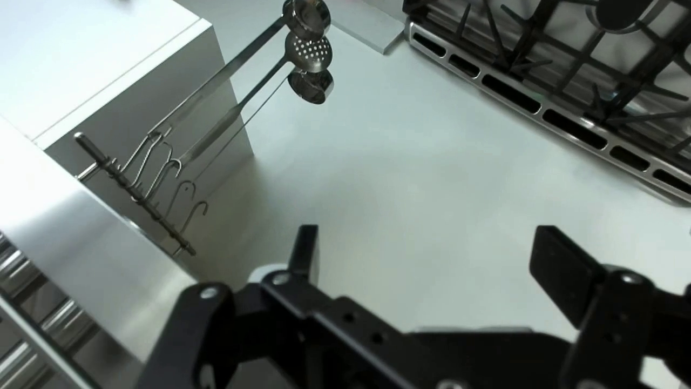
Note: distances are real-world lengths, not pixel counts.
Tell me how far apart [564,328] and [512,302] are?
0.322 feet

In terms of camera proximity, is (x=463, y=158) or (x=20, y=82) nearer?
(x=20, y=82)

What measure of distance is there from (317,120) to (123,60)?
44.3cm

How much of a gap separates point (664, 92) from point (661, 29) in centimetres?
11.7

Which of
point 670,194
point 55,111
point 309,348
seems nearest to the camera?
point 309,348

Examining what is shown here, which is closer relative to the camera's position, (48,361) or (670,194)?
(48,361)

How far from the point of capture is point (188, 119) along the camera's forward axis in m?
0.536

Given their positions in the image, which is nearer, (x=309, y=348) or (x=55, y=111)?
(x=309, y=348)

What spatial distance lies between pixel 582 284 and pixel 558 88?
823 millimetres

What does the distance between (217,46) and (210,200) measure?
1.104 feet

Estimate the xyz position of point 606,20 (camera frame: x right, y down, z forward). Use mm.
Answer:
(449, -305, 690)

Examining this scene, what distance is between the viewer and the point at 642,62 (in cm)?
71.0

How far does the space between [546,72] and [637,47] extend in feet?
0.526

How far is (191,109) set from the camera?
1.535ft

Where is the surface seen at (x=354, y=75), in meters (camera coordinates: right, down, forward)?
(0.014, -0.282, 0.928)

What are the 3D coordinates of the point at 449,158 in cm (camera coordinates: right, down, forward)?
(21.9, -8.0, 85.1)

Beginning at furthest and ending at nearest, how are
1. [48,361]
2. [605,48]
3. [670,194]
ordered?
1. [670,194]
2. [605,48]
3. [48,361]

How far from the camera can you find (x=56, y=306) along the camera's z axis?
26.3cm

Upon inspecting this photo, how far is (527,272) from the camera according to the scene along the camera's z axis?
29.67 inches

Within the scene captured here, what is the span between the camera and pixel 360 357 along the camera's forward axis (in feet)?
0.263

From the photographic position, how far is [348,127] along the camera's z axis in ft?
2.853

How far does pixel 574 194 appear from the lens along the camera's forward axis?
832 millimetres

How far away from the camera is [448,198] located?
2.665 ft
